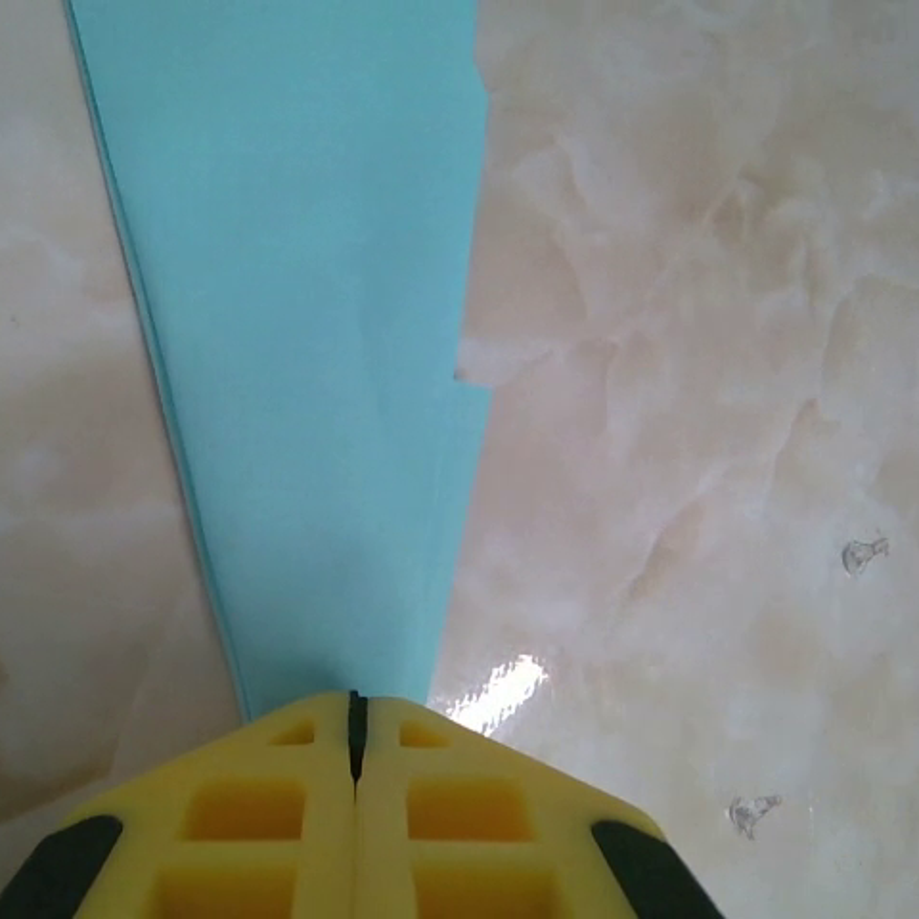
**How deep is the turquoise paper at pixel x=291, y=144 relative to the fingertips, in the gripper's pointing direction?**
3.8 centimetres

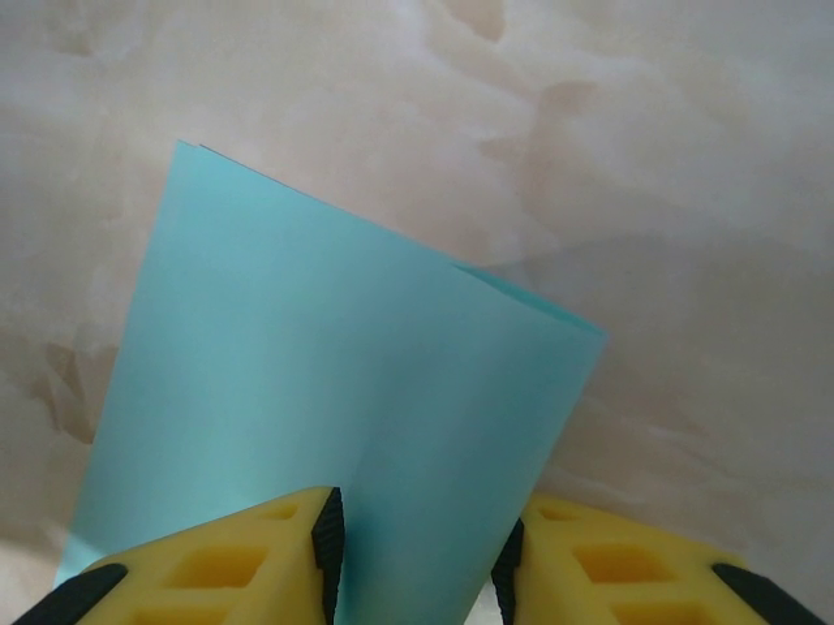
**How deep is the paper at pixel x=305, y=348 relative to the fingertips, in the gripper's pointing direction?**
1.8 centimetres

